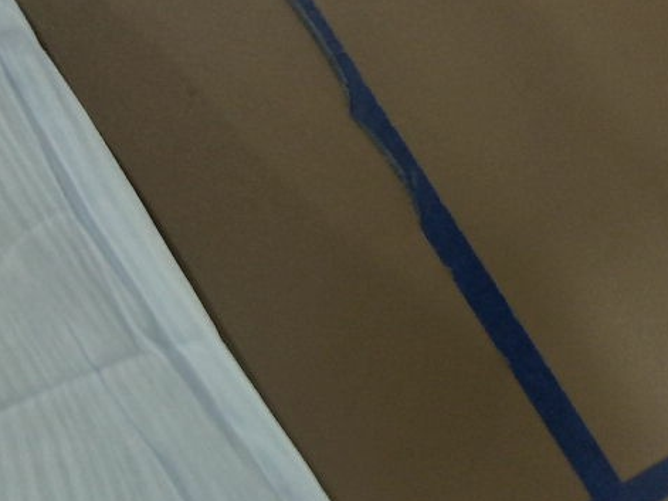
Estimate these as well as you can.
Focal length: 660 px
(1) From the surface at (240, 224), how far is the surface at (297, 92)?
Solution: 45 millimeters
(2) How much distance separates the camera from the surface at (392, 193)?
Solution: 203 millimeters
(3) Estimate the distance from the camera to the surface at (475, 244).
Solution: 201 millimeters
(4) Depth estimate for the surface at (240, 224), please.
Solution: 206 millimeters
(5) what is distance of the surface at (297, 92) to the camera
Solution: 205 millimeters
